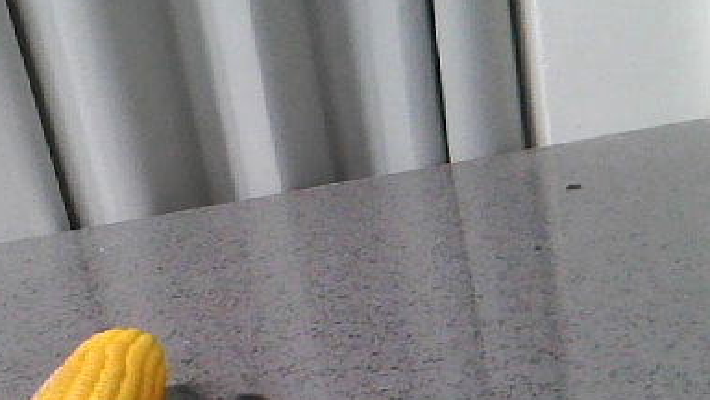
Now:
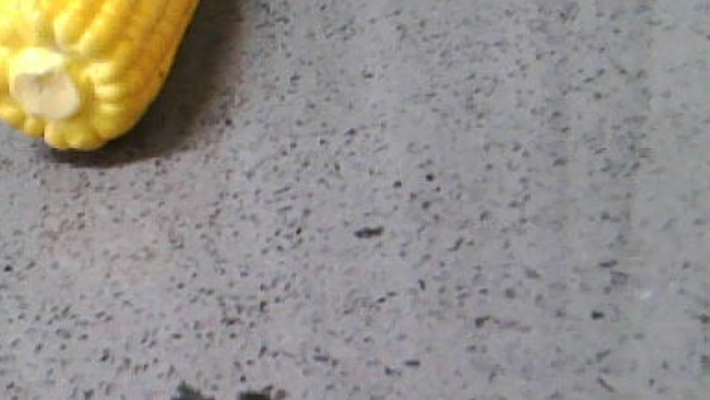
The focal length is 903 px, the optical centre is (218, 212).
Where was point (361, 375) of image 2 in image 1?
out of view
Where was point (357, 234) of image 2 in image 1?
out of view
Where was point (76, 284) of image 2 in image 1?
out of view
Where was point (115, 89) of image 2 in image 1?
out of view
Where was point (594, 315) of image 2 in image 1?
out of view
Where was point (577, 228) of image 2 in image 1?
out of view
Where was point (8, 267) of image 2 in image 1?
out of view
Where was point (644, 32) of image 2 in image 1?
out of view
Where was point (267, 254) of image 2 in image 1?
out of view
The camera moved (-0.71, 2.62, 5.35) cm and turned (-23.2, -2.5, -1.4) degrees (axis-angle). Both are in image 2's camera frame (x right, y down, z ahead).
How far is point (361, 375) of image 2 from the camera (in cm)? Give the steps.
Same point in image 1: out of view, so can't triangulate
Estimated depth ≈ 17.1 cm
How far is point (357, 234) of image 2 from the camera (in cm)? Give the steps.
Same point in image 1: out of view, so can't triangulate
Estimated depth ≈ 20.1 cm
